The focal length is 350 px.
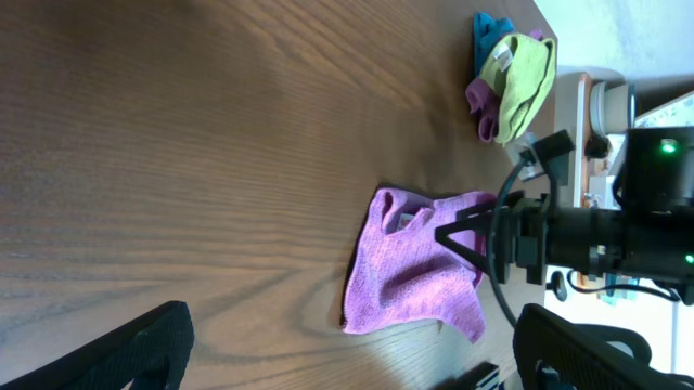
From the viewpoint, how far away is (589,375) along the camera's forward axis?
66 millimetres

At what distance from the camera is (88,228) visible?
0.647 ft

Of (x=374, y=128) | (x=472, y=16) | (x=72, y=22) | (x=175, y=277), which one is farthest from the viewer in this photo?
(x=472, y=16)

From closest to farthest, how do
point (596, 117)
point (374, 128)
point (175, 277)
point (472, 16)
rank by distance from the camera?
point (175, 277)
point (374, 128)
point (472, 16)
point (596, 117)

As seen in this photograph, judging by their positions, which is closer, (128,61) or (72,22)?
(72,22)

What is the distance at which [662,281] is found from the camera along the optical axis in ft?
0.887

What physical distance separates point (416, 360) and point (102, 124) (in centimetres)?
43.2

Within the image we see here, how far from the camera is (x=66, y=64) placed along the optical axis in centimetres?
18.8

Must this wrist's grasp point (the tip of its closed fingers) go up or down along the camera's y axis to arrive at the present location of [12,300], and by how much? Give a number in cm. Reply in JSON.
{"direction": "down", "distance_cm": 1.9}

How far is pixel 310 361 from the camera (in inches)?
12.79

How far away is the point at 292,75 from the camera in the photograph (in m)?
0.298

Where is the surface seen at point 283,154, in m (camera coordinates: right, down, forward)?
(-0.055, -0.035, 0.294)

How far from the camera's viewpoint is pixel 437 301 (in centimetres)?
45.6

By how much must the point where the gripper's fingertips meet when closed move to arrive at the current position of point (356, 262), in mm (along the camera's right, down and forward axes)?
(7, 34, 262)

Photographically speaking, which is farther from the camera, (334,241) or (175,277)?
(334,241)

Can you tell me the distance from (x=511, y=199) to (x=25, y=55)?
392 mm

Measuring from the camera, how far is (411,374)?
453 mm

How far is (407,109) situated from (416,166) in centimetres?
7.1

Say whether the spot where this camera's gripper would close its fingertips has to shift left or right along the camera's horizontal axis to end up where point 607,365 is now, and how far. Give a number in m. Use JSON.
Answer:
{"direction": "right", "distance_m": 0.047}

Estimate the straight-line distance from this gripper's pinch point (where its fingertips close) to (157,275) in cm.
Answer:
18.0

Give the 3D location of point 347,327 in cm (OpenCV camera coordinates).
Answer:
(-0.2, 13.4, 35.6)

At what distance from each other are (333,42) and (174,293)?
0.252m

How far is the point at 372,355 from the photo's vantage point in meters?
0.393

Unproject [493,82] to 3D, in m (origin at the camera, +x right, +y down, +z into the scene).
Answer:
(0.217, -0.170, 0.528)

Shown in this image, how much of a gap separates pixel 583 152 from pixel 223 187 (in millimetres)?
1287

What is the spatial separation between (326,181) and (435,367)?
1.111ft

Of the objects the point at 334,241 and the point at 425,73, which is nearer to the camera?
the point at 334,241
